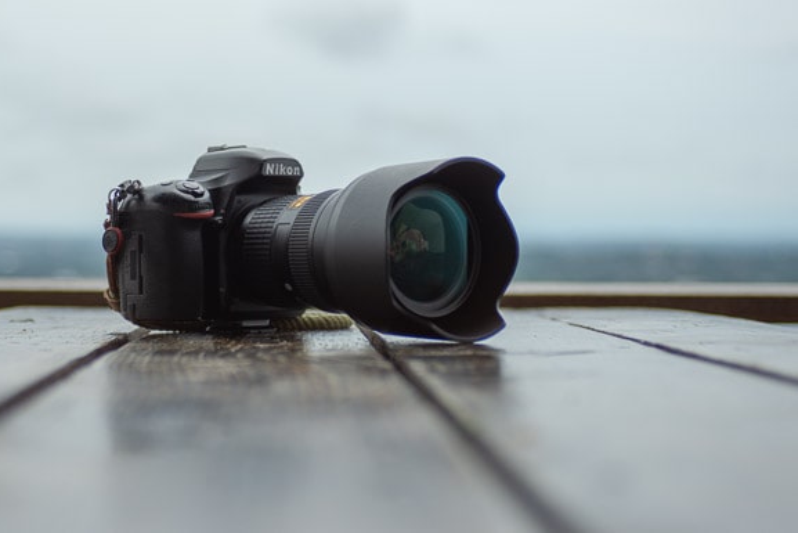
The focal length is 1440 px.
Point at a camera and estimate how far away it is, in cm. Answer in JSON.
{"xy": [310, 245], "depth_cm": 86.4}
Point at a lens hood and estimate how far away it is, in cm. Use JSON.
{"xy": [375, 252], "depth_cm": 79.4}
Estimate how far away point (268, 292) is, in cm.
93.3
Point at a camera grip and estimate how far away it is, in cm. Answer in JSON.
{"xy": [163, 255], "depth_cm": 91.9}
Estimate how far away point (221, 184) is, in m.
0.960
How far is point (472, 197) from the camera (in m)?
0.870
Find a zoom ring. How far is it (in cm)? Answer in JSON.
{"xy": [306, 252], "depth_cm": 87.1}
